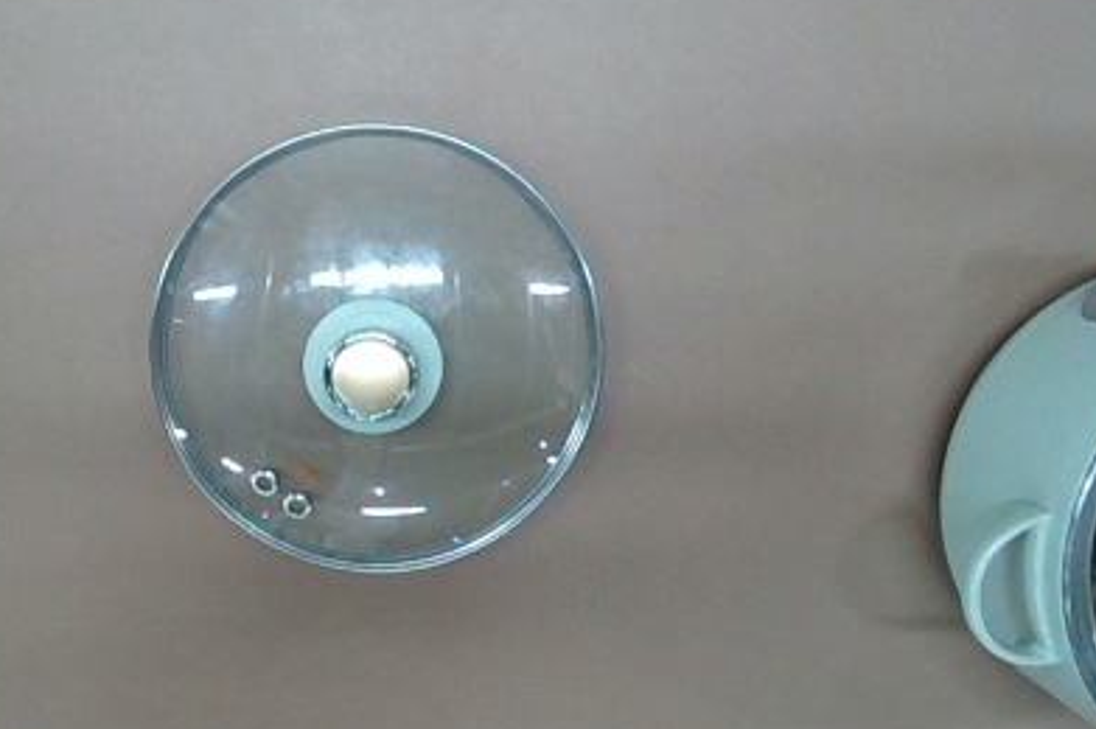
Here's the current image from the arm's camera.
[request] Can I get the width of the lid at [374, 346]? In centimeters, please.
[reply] Around 23.7 cm across.
